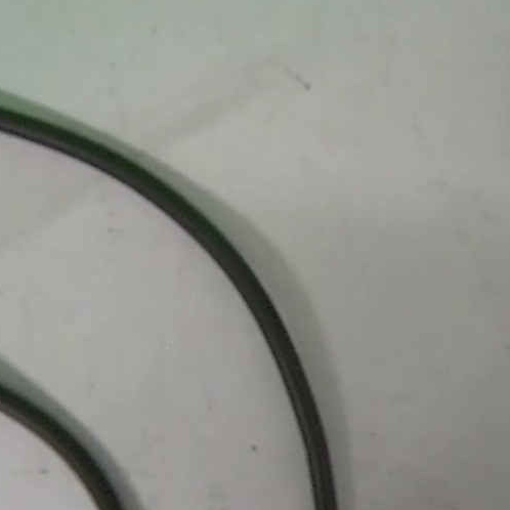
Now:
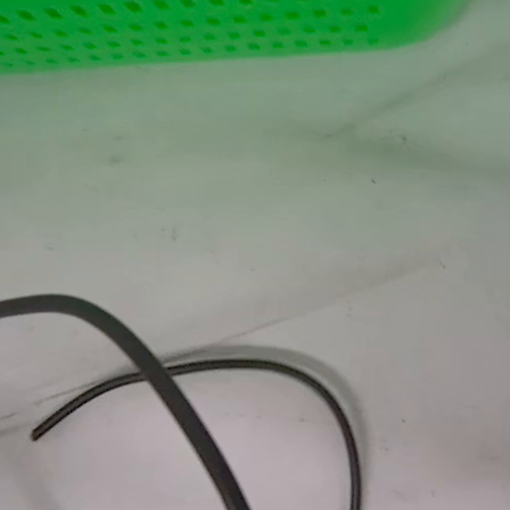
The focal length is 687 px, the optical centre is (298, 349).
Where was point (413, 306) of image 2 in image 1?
[240, 181]
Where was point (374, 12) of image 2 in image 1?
out of view
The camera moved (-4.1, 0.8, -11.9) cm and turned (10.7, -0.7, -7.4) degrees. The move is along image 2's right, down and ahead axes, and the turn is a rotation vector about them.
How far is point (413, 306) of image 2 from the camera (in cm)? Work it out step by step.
Same point in image 1: (240, 181)
Lens distortion: small, but non-square pixels can throw off triangulation
Depth by eye ≈ 21.5 cm
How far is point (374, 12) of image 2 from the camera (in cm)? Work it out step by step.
Same point in image 1: out of view, so can't triangulate
Depth by eye ≈ 18.6 cm
